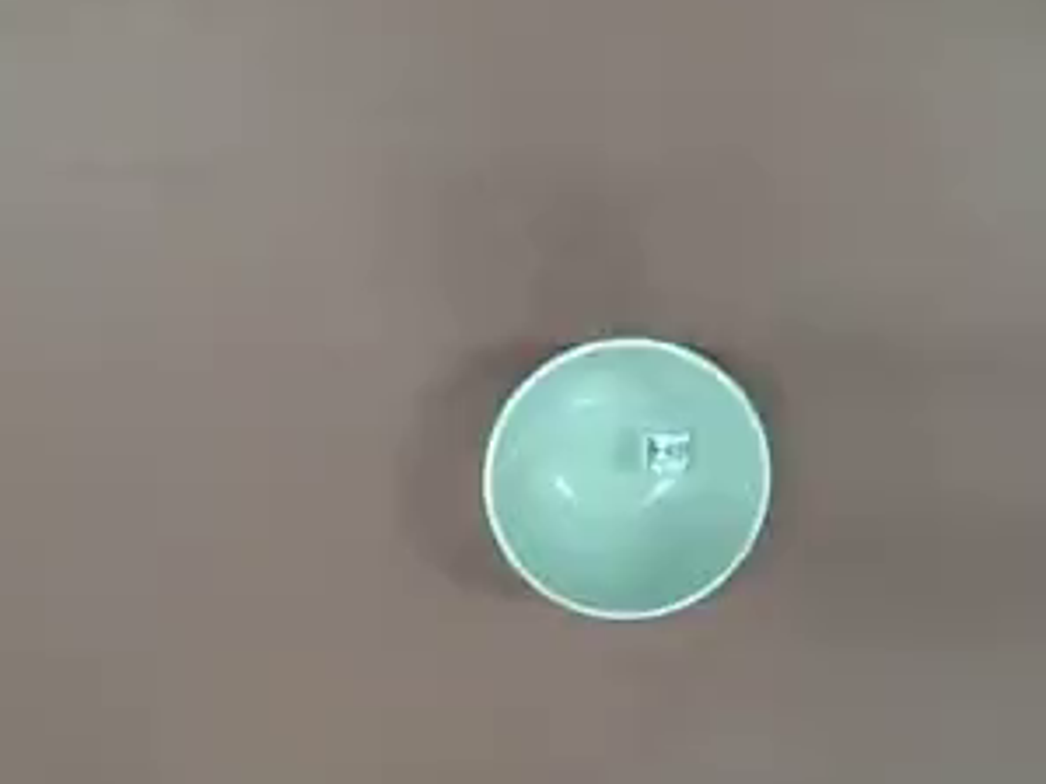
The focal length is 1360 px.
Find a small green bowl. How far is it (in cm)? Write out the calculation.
Position in the image: (631, 481)
Edges: (486, 499), (770, 458)
Apparent size = sqrt((770 - 486)^2 + (499 - 458)^2) = 287 px
True size: about 12.4 cm
Distance from the camera = focal length * true size / apparent size = 1360 * 12.4 / 287 = 58.8 cm
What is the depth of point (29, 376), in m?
0.624
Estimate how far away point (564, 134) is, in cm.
60.2
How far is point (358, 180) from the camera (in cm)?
60.7
